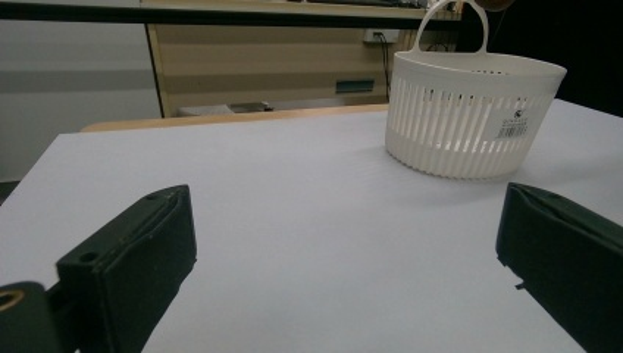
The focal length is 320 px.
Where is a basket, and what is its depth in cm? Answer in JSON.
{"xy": [470, 100], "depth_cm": 26.7}
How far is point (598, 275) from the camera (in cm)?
6.3
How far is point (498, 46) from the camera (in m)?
1.233
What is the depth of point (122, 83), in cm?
120.6
